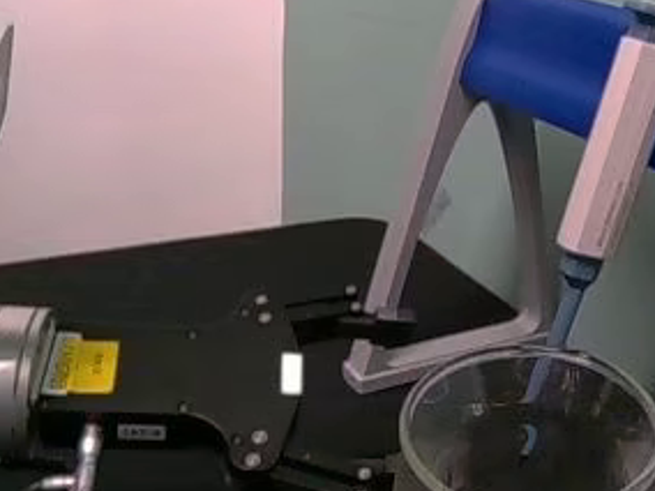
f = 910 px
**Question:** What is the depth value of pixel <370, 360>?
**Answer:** 590 mm.

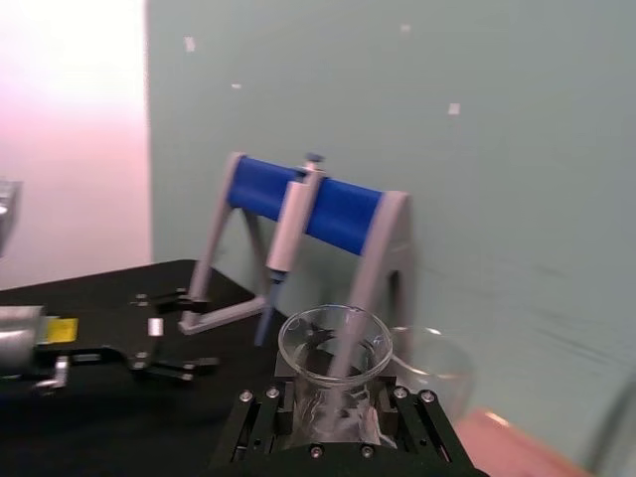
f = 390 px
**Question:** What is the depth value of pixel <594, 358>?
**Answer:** 354 mm.

